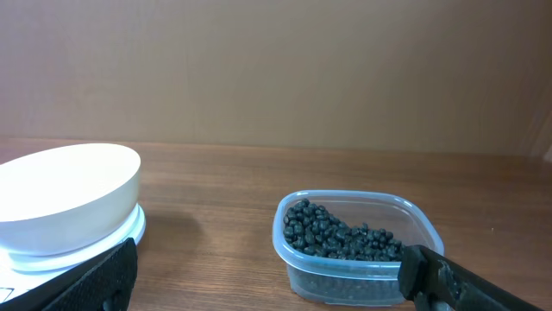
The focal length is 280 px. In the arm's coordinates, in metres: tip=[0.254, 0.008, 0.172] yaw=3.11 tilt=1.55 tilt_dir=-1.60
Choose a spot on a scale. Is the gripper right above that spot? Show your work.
Scale: pixel (28, 270)
Where the gripper would land: below the picture
Offset right in the picture ≈ -0.243 m
Offset up in the picture ≈ 0.128 m
Picture right, in the arm's axes = (cos(yaw), sin(yaw)) = (cos(3.11), sin(3.11)) = (-1.000, 0.032)
Picture up, in the arm's axes = (-sin(yaw), cos(yaw)) = (-0.032, -1.000)
Move = offset right * picture right + offset up * picture up = -0.243 * (-1.000, 0.032) + 0.128 * (-0.032, -1.000) = (0.239, -0.136) m
Goal = tip + move = (0.254, 0.008) + (0.239, -0.136) = (0.493, -0.128) m
Length of the move = sqrt(0.239^2 + (-0.136)^2) = 0.275 m
Lined up (within 0.02 m)? 0.275 >= 0.02, so no
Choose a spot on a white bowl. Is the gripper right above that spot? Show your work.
White bowl: pixel (70, 185)
Where the gripper would land: below the picture
Offset right in the picture ≈ -0.275 m
Offset up in the picture ≈ 0.250 m
Picture right, in the arm's axes = (cos(yaw), sin(yaw)) = (cos(3.11), sin(3.11)) = (-1.000, 0.032)
Picture up, in the arm's axes = (-sin(yaw), cos(yaw)) = (-0.032, -1.000)
Move = offset right * picture right + offset up * picture up = -0.275 * (-1.000, 0.032) + 0.250 * (-0.032, -1.000) = (0.267, -0.259) m
Goal = tip + move = (0.254, 0.008) + (0.267, -0.259) = (0.521, -0.251) m
Length of the move = sqrt(0.267^2 + (-0.259)^2) = 0.372 m
Lined up (within 0.02 m)? 0.372 >= 0.02, so no
